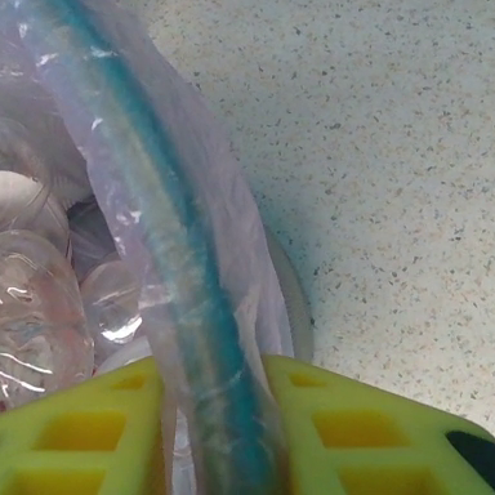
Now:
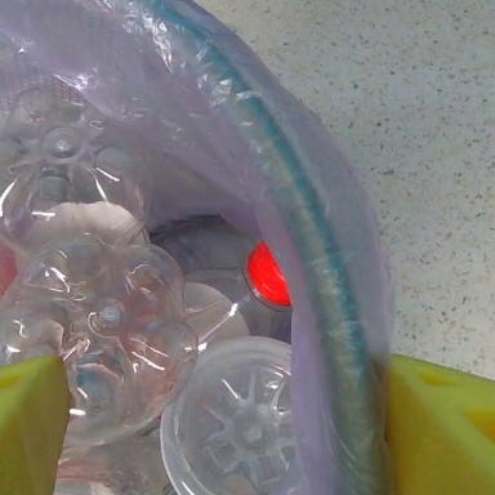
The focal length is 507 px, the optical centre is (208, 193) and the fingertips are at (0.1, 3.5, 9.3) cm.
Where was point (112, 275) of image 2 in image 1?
out of view
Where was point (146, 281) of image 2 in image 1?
[17, 278]
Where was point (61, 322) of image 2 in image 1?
out of view
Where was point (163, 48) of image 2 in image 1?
out of view
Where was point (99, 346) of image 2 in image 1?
out of view
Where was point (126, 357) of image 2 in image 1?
out of view
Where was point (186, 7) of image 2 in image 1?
out of view
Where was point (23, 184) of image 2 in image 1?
out of view
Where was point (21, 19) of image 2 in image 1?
out of view
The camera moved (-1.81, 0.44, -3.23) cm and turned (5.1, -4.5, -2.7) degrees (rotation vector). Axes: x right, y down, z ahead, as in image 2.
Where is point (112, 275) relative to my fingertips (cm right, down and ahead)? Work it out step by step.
Match in image 1: out of view, so can't triangulate
Depth by eye ≈ 15.4 cm
Right of the camera = (x - centre x) × depth / focal length = (112 - 208) × 15.4 / 507 = -2.9 cm
Down from the camera = (y - centre y) × depth / focal length = (275 - 193) × 15.4 / 507 = 2.5 cm
Offset = (right, down, depth) - fingertips = (-2.9, 2.5, 15.4) - (0.1, 3.5, 9.3) = (-3.0, -1.0, 6.1) cm
Between the fingers? no
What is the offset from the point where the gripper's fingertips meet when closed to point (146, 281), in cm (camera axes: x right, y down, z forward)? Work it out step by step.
Match in image 1: (17, 278)
Lens distortion: small
With the camera's turn undone = (17, 278) rotated by (-5.1, 4.5, 2.7) degrees = (54, 314)
Parallax in x = 54 - 146 = -92 px
Pixels from centre = 54 - 208 = -154 px
Depth = (focal length × move right - pixels from centre × move ahead) / parallax = (507 × (-1.81) - (-154) × (-3.23)) / (-92) = (-917.67 - 497.42) / (-92) = -1415.09 / (-92) = 15.4 cm
Right of the camera = (x - centre x) × depth / focal length = (146 - 208) × 15.4 / 507 = -1.9 cm
Down from the camera = (y - centre y) × depth / focal length = (281 - 193) × 15.4 / 507 = 2.7 cm
Offset = (right, down, depth) - fingertips = (-1.9, 2.7, 15.4) - (0.1, 3.5, 9.3) = (-2.0, -0.8, 6.1) cm
Between the fingers? no
